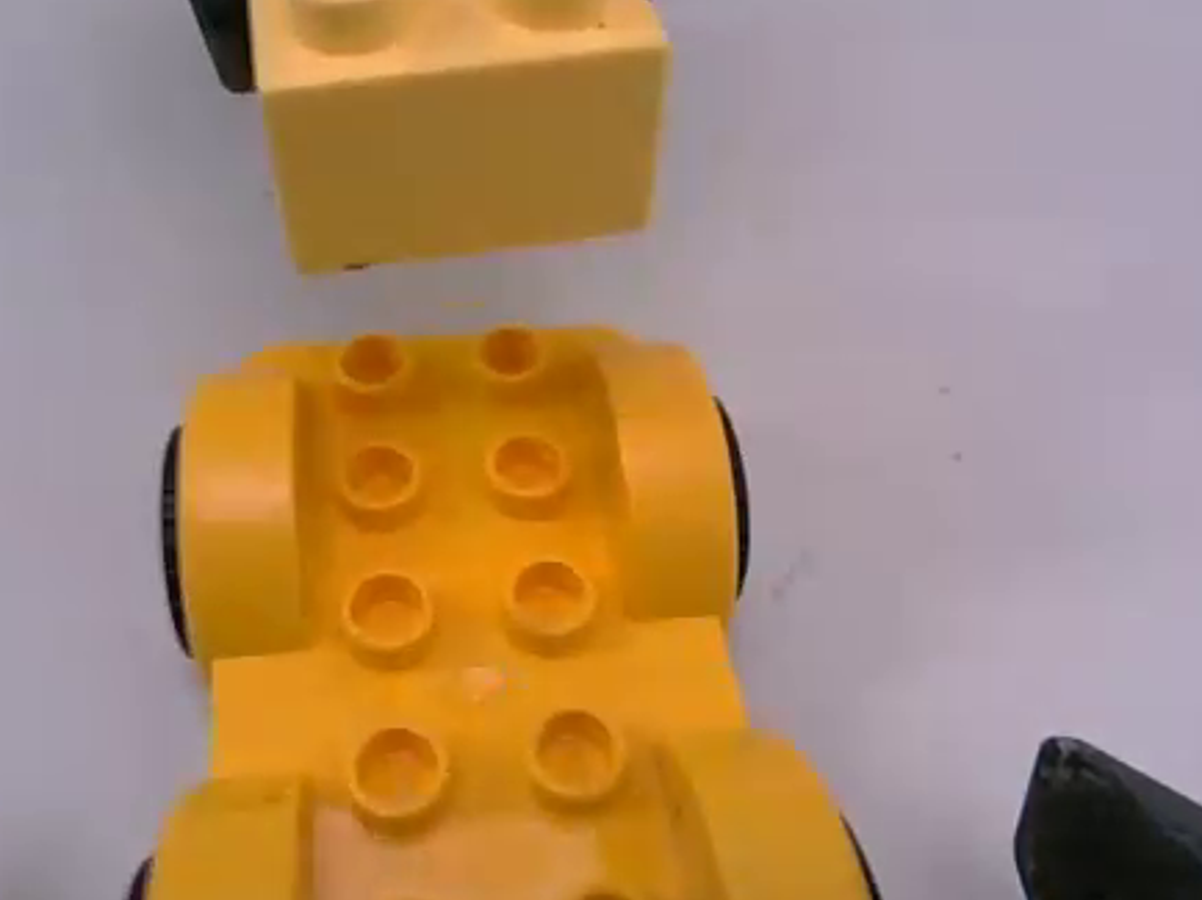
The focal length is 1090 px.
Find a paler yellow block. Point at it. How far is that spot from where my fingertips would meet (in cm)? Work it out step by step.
Where the fingertips would meet: pixel (496, 807), depth: about 9.5 cm
Paler yellow block: pixel (458, 34), depth: about 8.6 cm
Ahead = object depth - fingertip depth = 8.6 - 9.5 = -0.9 cm
Right of the fingertips: about -0.3 cm
Down from the fingertips: about -6.4 cm
Straight-line distance = sqrt(ahead^2 + right^2 + down^2) = sqrt((-0.9)^2 + (-0.3)^2 + (-6.4)^2) = 6.5 cm
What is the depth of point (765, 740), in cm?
9.6
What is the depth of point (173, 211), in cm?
18.1
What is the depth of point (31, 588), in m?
0.14
